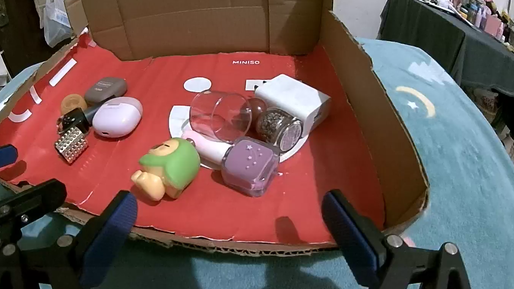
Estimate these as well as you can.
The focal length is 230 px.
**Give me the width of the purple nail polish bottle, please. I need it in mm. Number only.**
37

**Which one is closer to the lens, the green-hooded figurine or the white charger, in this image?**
green-hooded figurine

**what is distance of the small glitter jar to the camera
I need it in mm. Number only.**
174

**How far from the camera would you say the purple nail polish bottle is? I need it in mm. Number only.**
155

